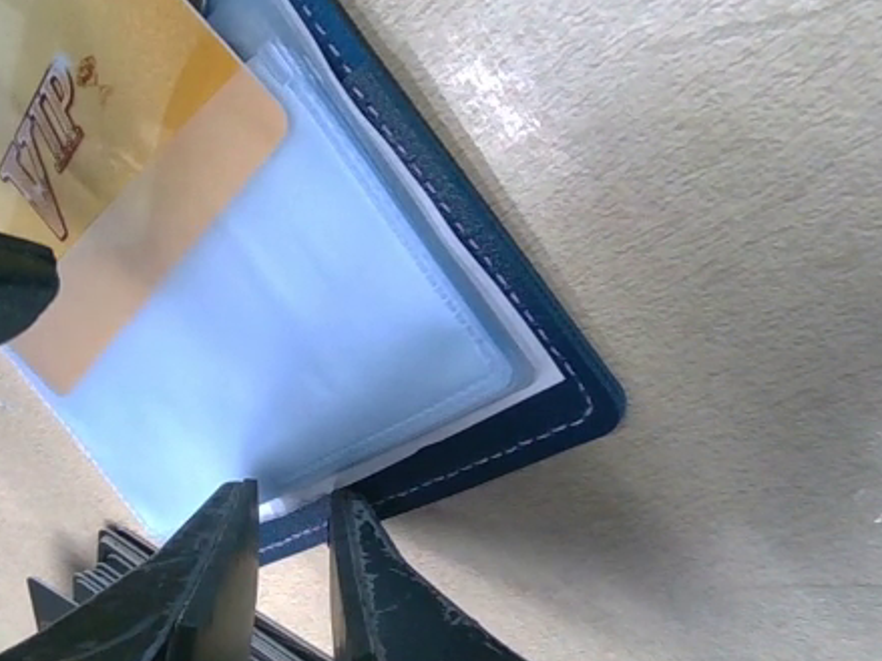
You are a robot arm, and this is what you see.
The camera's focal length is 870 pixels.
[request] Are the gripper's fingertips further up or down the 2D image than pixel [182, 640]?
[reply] up
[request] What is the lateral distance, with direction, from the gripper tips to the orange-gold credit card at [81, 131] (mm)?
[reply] 30 mm to the left
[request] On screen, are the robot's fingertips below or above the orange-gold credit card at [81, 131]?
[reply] below
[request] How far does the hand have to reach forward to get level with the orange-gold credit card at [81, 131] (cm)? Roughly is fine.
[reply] 3 cm
